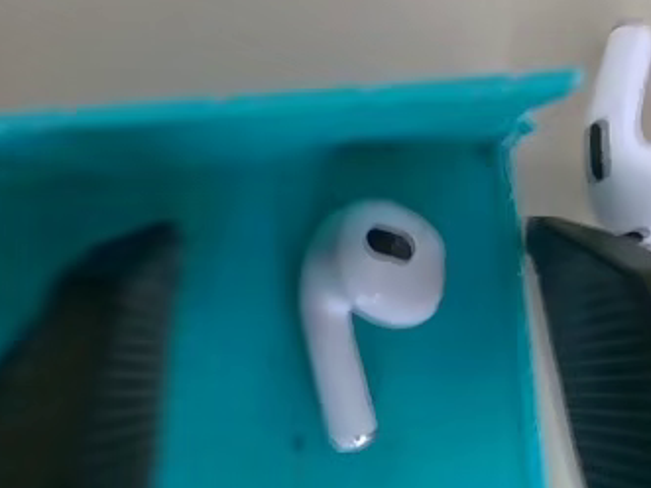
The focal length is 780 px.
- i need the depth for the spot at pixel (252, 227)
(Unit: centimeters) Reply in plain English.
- Seen from the camera, the spot at pixel (252, 227) lies at a depth of 10.6 cm.
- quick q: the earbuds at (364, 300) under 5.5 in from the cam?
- yes
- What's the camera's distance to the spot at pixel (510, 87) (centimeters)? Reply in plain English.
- From the viewpoint of this photo, the spot at pixel (510, 87) is 7.3 cm away.
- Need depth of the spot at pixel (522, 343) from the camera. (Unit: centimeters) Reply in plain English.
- Along the camera's viewing axis, the spot at pixel (522, 343) is 10.8 cm out.
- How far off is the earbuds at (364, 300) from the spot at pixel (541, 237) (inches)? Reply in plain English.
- Measured in 3D, the distance from the spot at pixel (541, 237) to the earbuds at (364, 300) is 1.0 in.
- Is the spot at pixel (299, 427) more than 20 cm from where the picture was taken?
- no
